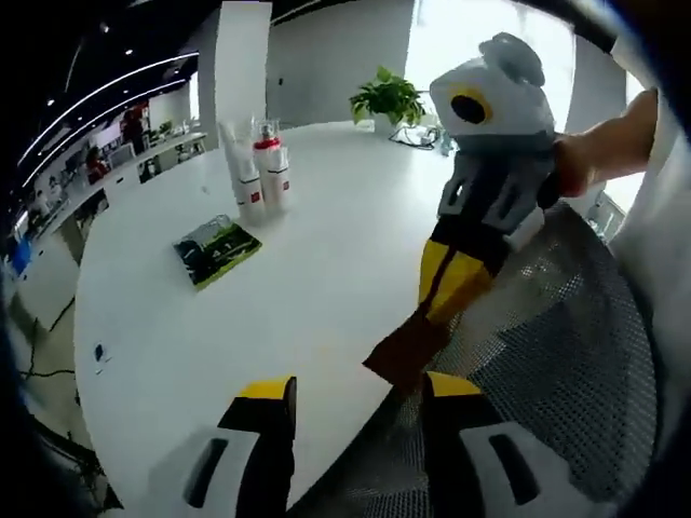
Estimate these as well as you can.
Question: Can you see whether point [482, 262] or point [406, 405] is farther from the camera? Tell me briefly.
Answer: Given point [482, 262] and point [406, 405], the farther one from the lens is point [406, 405].

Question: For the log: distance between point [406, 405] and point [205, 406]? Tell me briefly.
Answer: Straight-line distance, point [406, 405] to point [205, 406]: 18.5 centimetres.

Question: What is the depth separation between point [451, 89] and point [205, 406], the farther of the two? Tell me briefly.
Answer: The difference in camera distance, point [205, 406] minus point [451, 89], is 5.7 centimetres.

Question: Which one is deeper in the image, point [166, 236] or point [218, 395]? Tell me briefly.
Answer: Of point [218, 395] and point [166, 236], the one farther from the camera is point [166, 236].

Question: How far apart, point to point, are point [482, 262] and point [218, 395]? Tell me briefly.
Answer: Point [218, 395] lies at a distance from point [482, 262] of about 23.5 centimetres.

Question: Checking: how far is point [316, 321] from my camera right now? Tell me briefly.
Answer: Looking through the camera, point [316, 321] is about 23.2 centimetres away.

